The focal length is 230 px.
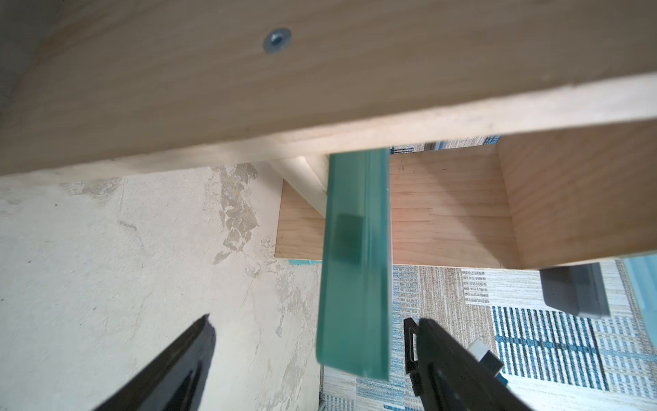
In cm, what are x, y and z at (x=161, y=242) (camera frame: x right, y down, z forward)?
(-17.0, 4.4, 25.0)

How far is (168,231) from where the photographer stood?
0.848 feet

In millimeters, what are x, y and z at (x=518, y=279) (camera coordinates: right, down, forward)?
(589, 218, 671)

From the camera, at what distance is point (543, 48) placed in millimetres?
48

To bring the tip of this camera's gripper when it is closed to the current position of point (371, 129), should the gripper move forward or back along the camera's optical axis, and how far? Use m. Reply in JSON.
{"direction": "back", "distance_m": 0.034}

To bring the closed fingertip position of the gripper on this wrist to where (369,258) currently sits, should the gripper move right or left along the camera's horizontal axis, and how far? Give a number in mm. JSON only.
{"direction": "right", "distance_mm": 20}

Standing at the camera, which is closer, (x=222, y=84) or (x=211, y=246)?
(x=222, y=84)

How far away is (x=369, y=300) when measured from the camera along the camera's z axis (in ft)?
0.287

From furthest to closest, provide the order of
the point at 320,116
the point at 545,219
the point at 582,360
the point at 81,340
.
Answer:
the point at 582,360 → the point at 545,219 → the point at 81,340 → the point at 320,116

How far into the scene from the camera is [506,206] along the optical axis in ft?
1.203

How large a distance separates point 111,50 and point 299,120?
12.6cm

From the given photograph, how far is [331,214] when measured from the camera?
0.335 ft

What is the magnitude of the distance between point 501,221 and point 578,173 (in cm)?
15.3

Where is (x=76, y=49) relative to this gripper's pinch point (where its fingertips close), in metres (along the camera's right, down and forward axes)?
(-0.143, -0.134, 0.040)

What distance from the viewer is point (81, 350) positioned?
0.603 ft

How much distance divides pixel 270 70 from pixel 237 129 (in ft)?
0.068

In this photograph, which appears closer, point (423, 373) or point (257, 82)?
point (257, 82)

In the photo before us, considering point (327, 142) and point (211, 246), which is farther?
point (211, 246)

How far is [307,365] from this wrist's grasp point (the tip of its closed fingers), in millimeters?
626

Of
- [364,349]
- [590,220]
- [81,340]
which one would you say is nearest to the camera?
[364,349]

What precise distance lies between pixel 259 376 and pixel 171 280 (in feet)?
0.852

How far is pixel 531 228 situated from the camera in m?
0.306

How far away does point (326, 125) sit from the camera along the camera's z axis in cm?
6.2

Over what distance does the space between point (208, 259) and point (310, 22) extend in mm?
306

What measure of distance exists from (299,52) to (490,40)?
50 millimetres

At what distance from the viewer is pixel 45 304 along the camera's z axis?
0.166m

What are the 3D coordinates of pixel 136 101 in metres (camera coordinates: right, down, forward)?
(-0.075, -0.038, 0.095)
